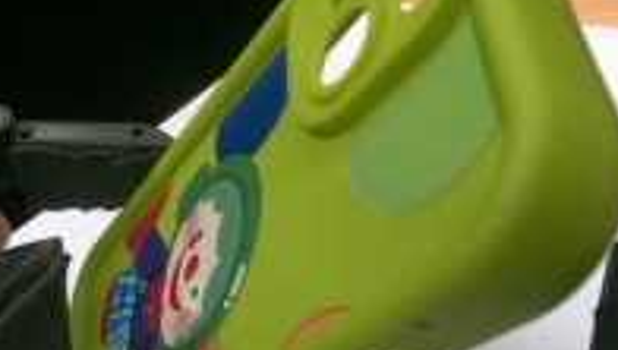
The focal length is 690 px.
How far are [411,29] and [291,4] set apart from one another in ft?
0.145

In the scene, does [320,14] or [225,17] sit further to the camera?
[225,17]

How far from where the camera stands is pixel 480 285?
0.068 meters

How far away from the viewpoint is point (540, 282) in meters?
0.067

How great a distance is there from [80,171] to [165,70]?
43.03 inches

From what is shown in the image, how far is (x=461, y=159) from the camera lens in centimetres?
7.5

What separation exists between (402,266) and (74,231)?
39.5 cm

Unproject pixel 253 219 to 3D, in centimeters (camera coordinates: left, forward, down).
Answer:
(0.9, 11.3, 0.7)

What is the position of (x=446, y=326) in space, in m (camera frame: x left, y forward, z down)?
(-0.014, 0.072, 0.016)

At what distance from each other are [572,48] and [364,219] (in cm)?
3.0

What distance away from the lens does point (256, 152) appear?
0.399ft

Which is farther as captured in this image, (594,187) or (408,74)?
(408,74)

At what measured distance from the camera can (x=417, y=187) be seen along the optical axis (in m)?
0.080

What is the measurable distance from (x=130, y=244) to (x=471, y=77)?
0.107m

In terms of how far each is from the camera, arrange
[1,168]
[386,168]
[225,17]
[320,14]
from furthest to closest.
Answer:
[225,17], [1,168], [320,14], [386,168]

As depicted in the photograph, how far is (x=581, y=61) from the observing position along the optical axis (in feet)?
0.241

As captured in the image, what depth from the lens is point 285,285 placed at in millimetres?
97

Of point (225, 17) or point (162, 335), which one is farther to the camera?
point (225, 17)

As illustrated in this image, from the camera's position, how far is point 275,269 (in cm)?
10.1

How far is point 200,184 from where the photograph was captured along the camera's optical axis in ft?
0.458

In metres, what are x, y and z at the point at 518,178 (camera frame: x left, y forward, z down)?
(-0.019, 0.066, 0.000)

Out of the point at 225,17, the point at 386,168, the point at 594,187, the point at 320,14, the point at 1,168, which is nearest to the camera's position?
the point at 594,187
